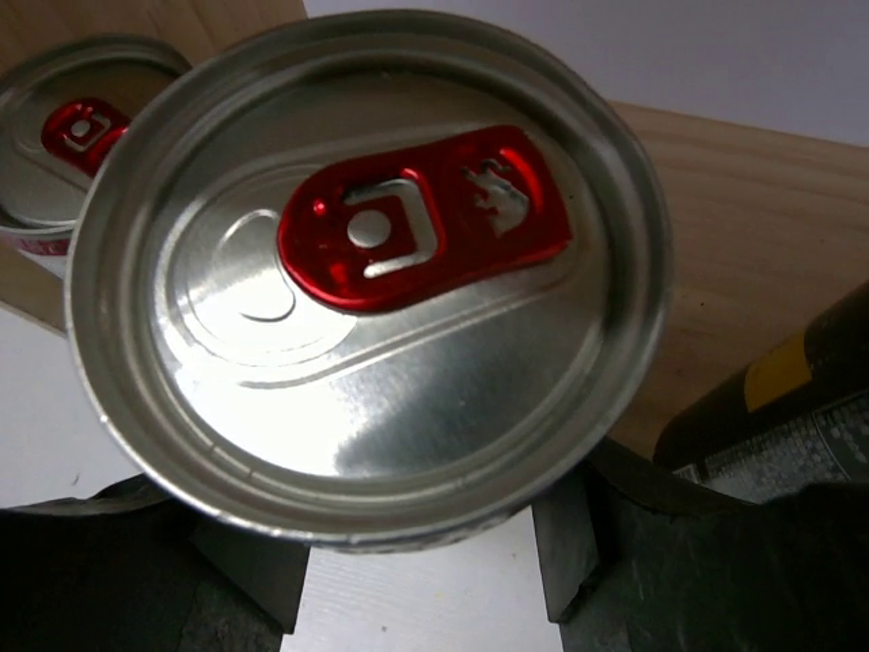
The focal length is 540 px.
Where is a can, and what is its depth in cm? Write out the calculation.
Position in the image: (370, 285)
Edge pixels: (163, 484), (573, 74)
Apparent size = sqrt((573 - 163)^2 + (484 - 74)^2) = 580 px
True size ≈ 8.2 cm
Depth = focal length * true size / apparent size = 540 * 8.2 / 580 = 7.6 cm
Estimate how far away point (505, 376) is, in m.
0.072
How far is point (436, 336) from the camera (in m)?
0.072
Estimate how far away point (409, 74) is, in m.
0.084
